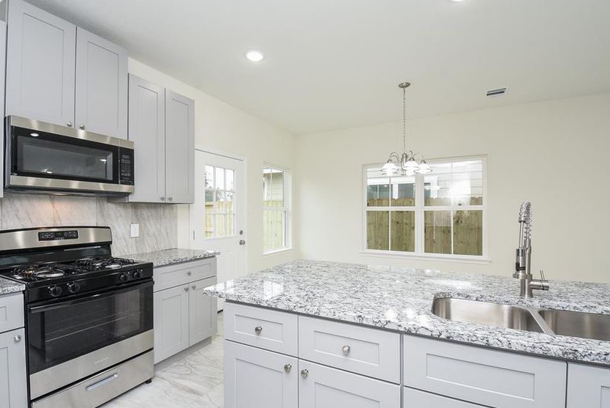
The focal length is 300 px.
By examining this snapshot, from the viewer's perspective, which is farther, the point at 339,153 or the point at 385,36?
the point at 339,153

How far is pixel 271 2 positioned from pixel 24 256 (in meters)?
2.41

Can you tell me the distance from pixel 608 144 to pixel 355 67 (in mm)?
3311

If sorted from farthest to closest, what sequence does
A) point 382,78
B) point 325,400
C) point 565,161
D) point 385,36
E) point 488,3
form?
point 565,161 → point 382,78 → point 385,36 → point 488,3 → point 325,400

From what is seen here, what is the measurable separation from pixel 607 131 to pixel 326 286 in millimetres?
4334

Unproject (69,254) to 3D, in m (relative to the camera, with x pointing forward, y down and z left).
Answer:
(2.23, 0.38, 1.78)

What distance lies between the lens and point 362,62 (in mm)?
2916

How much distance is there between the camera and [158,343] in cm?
237

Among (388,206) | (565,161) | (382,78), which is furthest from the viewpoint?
(388,206)

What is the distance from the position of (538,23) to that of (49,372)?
405 cm

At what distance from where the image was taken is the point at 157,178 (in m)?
2.74

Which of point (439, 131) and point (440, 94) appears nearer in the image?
point (440, 94)

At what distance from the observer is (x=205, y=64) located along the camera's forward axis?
294 centimetres

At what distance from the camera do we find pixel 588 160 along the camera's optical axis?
3.76 metres

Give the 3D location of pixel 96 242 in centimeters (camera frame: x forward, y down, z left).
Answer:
(244, 31, 171)

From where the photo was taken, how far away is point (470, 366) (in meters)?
1.01

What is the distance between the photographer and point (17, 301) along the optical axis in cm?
160

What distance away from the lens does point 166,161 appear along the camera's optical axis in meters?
2.83

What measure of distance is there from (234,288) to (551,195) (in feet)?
14.2

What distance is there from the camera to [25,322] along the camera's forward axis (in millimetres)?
1629

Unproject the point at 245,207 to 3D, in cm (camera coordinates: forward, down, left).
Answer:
(428, 6, 85)

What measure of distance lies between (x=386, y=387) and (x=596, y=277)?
4.15 meters

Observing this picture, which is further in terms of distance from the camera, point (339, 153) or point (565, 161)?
point (339, 153)
